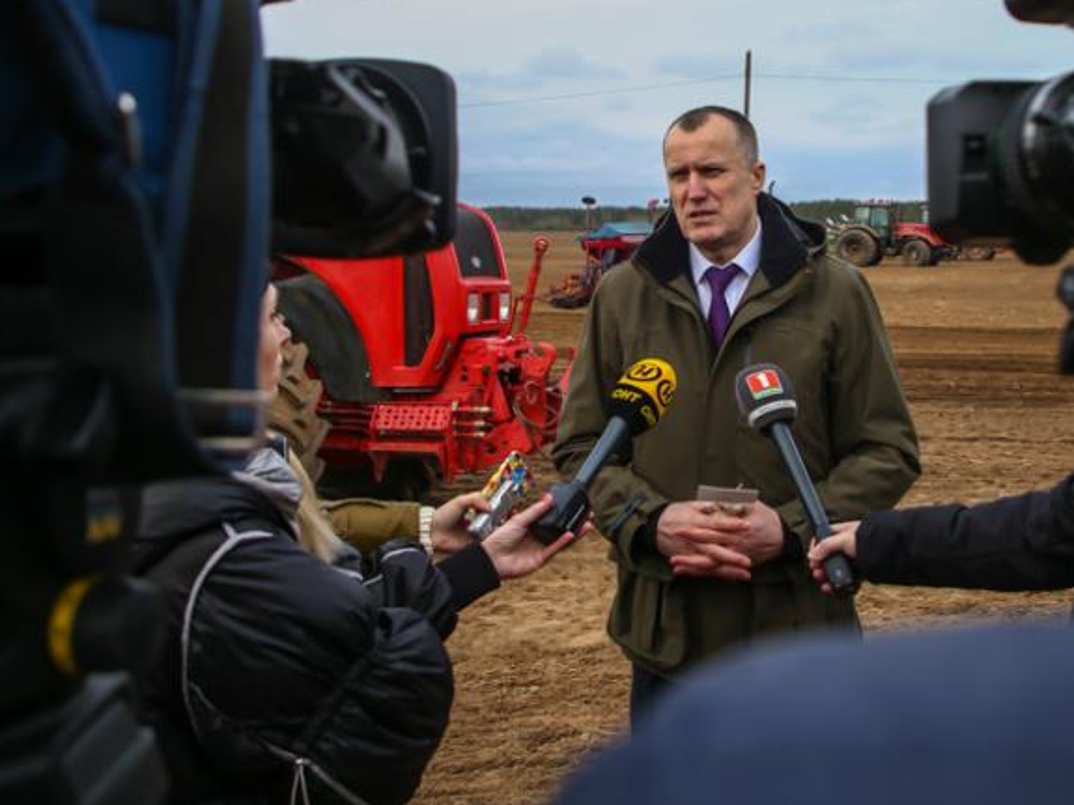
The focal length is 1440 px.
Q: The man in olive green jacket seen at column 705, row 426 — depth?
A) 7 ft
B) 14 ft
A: A
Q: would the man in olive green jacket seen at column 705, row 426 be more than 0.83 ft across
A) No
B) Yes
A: B
